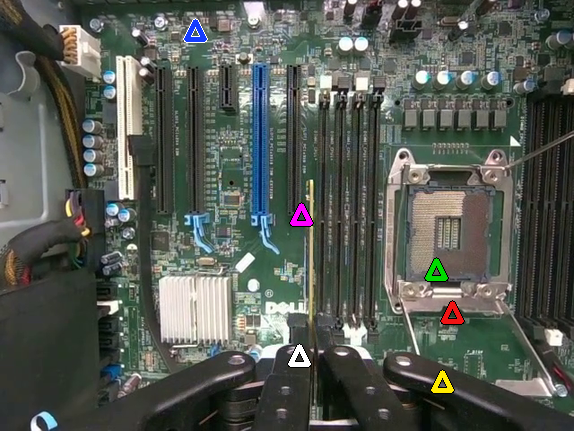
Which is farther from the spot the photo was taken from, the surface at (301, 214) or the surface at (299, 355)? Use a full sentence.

In this photo, of the surface at (301, 214) and the surface at (299, 355), the more distant one is the surface at (301, 214).

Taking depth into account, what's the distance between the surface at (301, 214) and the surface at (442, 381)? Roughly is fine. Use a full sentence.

Measured in 3D, the distance from the surface at (301, 214) to the surface at (442, 381) is 0.14 m.

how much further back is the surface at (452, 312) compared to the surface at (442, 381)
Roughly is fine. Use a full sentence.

Along the viewing axis, the surface at (452, 312) lies beyond the surface at (442, 381) by 0.13 m.

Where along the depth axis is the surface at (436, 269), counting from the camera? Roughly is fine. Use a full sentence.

Relative to the camera, the surface at (436, 269) sits at a depth of 0.22 m.

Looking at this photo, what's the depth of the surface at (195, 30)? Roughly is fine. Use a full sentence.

The picture puts the surface at (195, 30) at a depth of 0.22 m.

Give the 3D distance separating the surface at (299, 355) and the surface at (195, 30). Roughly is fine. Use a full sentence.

As the crow flies, the surface at (299, 355) to the surface at (195, 30) is 0.20 m.

